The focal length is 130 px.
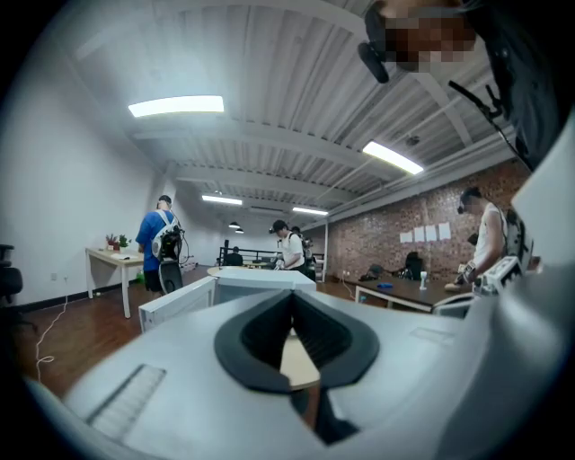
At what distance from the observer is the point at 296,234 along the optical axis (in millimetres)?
1948

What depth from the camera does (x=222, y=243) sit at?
5589mm

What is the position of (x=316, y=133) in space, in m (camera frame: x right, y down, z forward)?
(0.444, -1.427, 1.851)

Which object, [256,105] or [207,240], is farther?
[207,240]

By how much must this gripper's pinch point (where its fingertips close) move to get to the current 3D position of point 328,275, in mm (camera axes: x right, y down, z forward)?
(1555, 1918, 4850)

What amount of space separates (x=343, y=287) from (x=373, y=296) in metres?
1.018

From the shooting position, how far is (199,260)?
4.794 meters

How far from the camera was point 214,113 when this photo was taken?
4.883 ft

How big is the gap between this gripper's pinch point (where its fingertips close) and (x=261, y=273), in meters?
0.579

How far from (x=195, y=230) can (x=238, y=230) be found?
1.634 meters

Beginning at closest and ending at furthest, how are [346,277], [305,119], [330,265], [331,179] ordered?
[305,119] → [331,179] → [346,277] → [330,265]

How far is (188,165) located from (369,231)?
506.8cm

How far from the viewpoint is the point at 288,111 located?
150.9 centimetres

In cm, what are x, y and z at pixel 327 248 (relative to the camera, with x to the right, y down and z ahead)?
(162.5, 97.8, 542.1)

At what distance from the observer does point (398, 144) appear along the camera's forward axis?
1.678 meters

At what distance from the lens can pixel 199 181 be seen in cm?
352.4

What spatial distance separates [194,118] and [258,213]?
4.046 m

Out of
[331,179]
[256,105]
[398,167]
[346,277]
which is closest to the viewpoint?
[256,105]

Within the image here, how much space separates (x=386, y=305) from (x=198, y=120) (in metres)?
4.544

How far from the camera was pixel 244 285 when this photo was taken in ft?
1.690

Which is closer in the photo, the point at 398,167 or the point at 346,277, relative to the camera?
the point at 398,167

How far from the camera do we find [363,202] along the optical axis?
3.608 metres

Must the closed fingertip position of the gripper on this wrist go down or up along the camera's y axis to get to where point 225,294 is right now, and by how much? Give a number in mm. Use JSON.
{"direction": "down", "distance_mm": 249}

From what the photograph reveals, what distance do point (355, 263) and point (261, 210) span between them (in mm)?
3712

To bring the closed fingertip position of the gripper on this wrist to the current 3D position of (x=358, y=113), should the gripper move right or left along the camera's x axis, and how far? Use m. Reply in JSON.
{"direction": "right", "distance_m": 0.935}

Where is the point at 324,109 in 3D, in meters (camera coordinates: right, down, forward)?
(0.476, -1.507, 1.409)
